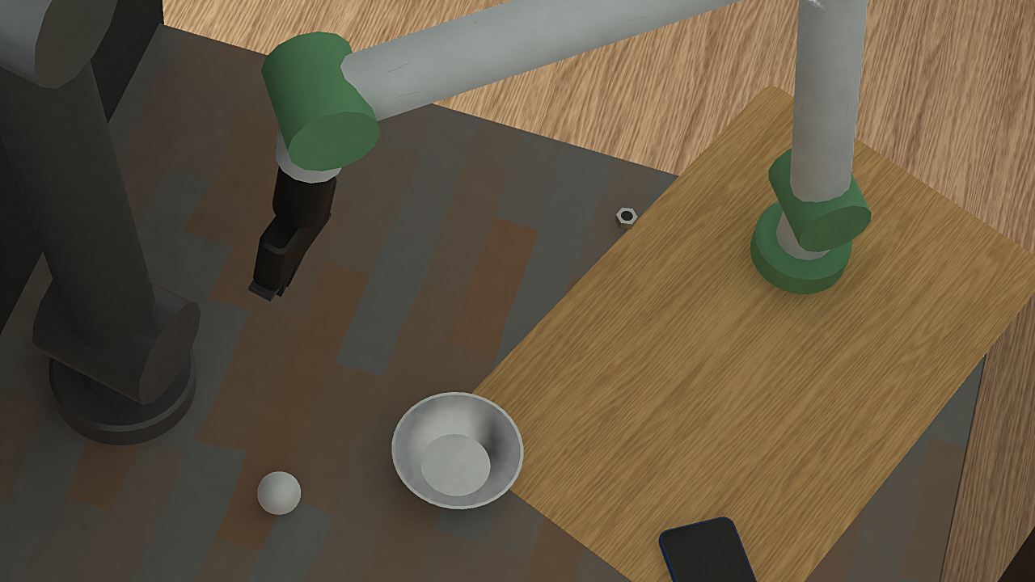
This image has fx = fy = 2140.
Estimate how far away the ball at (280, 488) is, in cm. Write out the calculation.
Real size ≈ 3.9 cm
Edge pixels: (269, 512), (288, 474)
Size in the image = √((288 − 269)² + (512 − 474)²) = 42 px
Depth = focal length × real size / size in the image = 2140 × 3.9 / 42 = 198.7 cm
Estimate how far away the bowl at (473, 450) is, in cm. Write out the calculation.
Real size ≈ 12.3 cm
Edge pixels: (391, 450), (522, 450)
Size in the image = 522 − 391 = 131 px
Depth = focal length × real size / size in the image = 2140 × 12.3 / 131 = 200.9 cm
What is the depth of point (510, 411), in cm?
205.6
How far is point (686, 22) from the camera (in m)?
3.301
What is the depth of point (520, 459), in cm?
199.0
